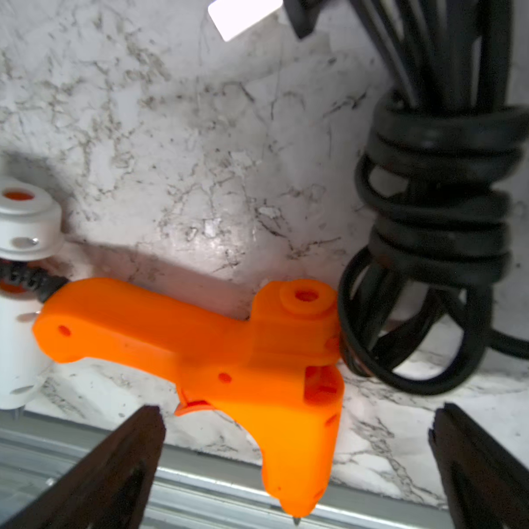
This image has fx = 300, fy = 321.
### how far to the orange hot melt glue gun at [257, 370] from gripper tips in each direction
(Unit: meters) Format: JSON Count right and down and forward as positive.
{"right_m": -0.014, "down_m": -0.013, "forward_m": 0.009}

